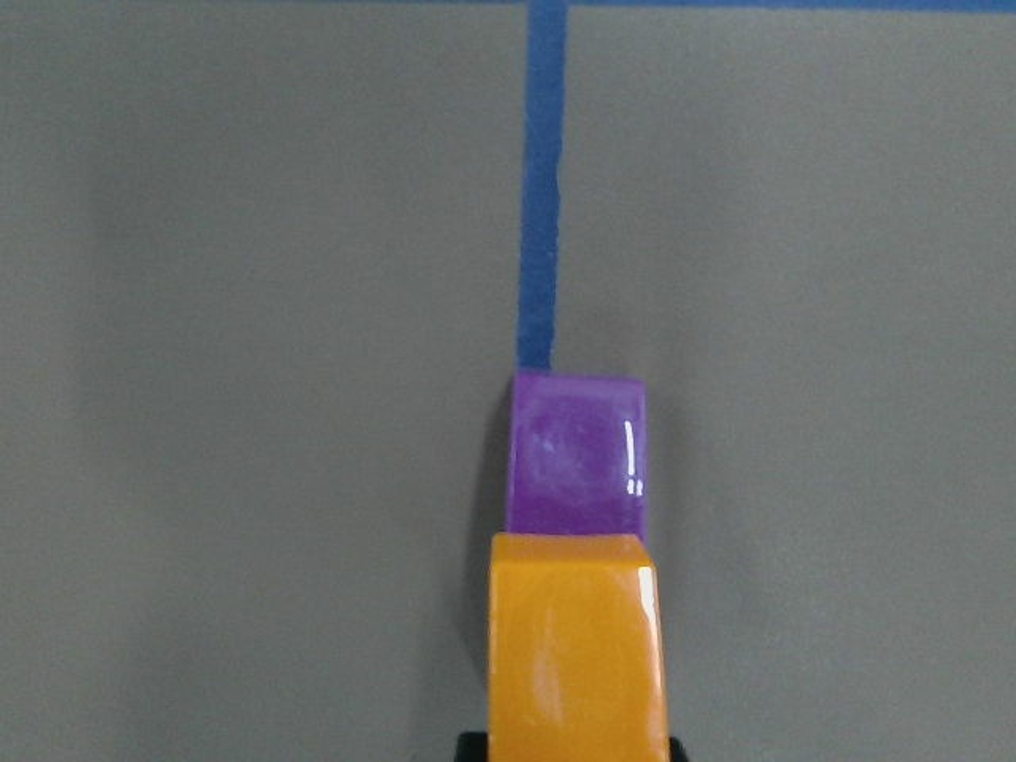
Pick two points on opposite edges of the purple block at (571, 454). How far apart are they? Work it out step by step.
Actual size: about 3.2 cm
Edges: (511, 451), (645, 458)
Size in the image = sqrt((645 - 511)^2 + (458 - 451)^2) = 134 px
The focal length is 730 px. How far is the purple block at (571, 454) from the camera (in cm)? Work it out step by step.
Depth = focal length * actual size / size in the image = 730 * 3.2 / 134 = 17.4 cm
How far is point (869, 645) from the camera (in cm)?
19.4
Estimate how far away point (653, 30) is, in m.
0.182
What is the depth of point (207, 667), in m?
0.200
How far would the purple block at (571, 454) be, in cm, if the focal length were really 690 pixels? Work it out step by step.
Depth = focal length * actual size / size in the image = 690 * 3.2 / 134 = 16.5 cm
